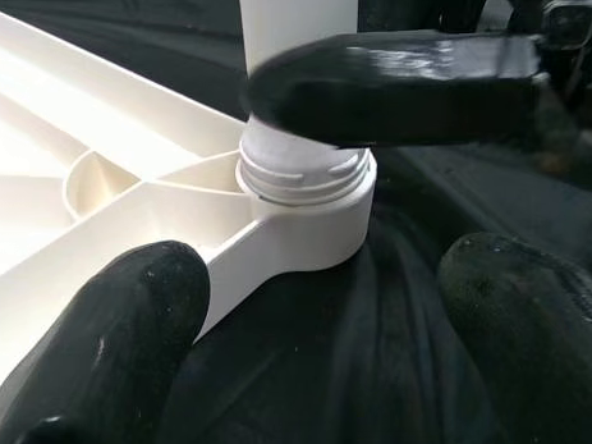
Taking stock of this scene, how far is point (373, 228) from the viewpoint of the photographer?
22.1cm

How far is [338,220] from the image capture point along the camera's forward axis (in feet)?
0.59

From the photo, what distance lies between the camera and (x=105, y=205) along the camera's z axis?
6.95 inches

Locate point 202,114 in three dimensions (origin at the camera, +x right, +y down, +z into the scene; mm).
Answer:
(-39, -45, 213)

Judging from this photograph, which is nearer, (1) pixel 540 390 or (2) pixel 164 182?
(1) pixel 540 390

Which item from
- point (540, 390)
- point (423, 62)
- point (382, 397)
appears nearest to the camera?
point (540, 390)

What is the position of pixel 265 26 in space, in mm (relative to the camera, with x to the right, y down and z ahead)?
(-9, -57, 151)

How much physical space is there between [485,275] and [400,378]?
96 millimetres

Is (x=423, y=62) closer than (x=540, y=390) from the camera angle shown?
No

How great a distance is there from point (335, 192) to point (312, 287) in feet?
0.14

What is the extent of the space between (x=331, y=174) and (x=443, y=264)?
0.247 ft

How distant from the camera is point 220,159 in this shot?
0.19 meters

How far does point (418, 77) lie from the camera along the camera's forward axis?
0.337ft

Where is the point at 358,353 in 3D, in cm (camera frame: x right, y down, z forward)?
(2.1, 4.5, 17.5)

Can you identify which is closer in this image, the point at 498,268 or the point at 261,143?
the point at 498,268

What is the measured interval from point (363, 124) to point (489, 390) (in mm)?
57

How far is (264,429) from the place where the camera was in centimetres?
15.6

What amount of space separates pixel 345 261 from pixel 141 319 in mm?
140

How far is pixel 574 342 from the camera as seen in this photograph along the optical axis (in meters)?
0.06

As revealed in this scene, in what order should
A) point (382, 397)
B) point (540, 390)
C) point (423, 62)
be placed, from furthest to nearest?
point (382, 397)
point (423, 62)
point (540, 390)

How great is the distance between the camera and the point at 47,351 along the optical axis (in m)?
0.06

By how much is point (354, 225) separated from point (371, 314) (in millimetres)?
33

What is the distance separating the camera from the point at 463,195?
236mm
